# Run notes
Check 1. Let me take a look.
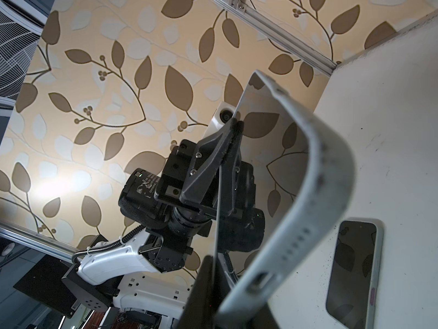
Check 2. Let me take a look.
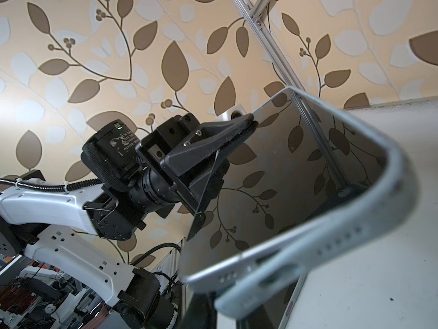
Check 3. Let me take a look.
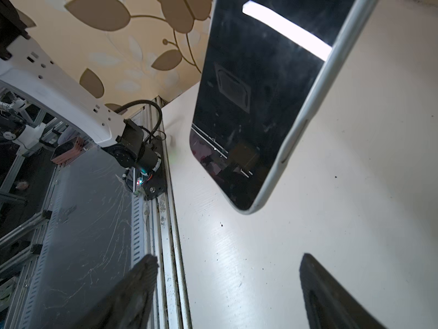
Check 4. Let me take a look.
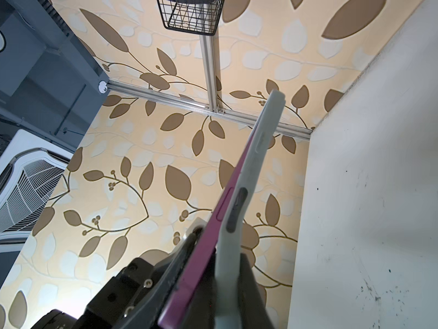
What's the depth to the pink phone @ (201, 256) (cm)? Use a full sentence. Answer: The photo places the pink phone @ (201, 256) at a depth of 8.3cm.
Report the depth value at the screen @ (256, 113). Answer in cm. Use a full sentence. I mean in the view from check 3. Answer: The photo places the screen @ (256, 113) at a depth of 8.9cm.
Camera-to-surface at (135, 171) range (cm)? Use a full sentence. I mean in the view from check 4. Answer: Along the camera's viewing axis, the surface at (135, 171) is 77.9cm out.
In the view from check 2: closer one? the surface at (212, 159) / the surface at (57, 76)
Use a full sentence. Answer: Between the surface at (57, 76) and the surface at (212, 159), the nearer to the camera turns out to be the surface at (212, 159).
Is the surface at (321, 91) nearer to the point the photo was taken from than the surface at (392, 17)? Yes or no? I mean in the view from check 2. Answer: no
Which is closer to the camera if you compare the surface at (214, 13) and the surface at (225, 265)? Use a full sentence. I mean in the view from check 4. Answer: For the surface at (214, 13) versus the surface at (225, 265), closer to the camera is the surface at (225, 265).
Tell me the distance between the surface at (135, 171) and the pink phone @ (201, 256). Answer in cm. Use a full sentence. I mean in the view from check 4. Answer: A string stretched from the surface at (135, 171) to the pink phone @ (201, 256) would measure 77.4cm.
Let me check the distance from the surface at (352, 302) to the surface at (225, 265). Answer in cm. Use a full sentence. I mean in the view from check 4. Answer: A string stretched from the surface at (352, 302) to the surface at (225, 265) would measure 35.6cm.
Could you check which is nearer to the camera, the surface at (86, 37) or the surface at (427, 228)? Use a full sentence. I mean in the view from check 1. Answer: Of the surface at (86, 37) and the surface at (427, 228), the camera is closer to the surface at (427, 228).
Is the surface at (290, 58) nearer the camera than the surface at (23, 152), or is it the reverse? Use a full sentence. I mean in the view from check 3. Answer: Comparing how far the surface at (290, 58) and the surface at (23, 152) are from the camera, the nearer is the surface at (290, 58).
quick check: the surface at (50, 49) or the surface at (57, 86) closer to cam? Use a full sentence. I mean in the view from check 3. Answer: For the surface at (50, 49) versus the surface at (57, 86), closer to the camera is the surface at (57, 86).
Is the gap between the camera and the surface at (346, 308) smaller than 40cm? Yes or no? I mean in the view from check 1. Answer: yes
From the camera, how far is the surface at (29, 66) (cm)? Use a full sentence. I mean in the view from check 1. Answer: The distance between the camera and the surface at (29, 66) comes out to 65.0cm.
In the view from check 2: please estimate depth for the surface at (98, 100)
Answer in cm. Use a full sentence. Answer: In camera coordinates, the surface at (98, 100) has a depth of 63.8cm.
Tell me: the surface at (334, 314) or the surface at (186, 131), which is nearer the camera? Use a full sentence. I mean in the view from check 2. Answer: Between the surface at (334, 314) and the surface at (186, 131), the one more in the foreground is the surface at (186, 131).
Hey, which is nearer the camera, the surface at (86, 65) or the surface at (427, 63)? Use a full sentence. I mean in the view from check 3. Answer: Between the surface at (427, 63) and the surface at (86, 65), the nearer to the camera turns out to be the surface at (427, 63).
